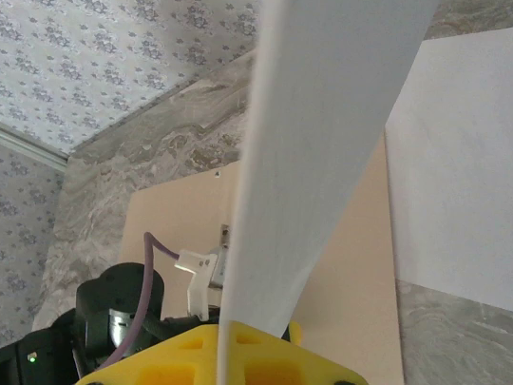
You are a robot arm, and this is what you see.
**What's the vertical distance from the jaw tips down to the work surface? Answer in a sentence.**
The tips are 33.9 cm up.

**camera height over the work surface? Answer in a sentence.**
The camera is at 41.7 cm.

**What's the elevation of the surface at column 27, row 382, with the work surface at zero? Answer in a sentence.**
Its height is 25.6 cm.

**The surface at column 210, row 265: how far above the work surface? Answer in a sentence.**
It's 12.2 cm up.

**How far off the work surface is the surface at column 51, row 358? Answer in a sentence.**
It's 24.1 cm up.

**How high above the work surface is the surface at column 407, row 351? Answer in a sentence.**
Its height is 0.0 cm.

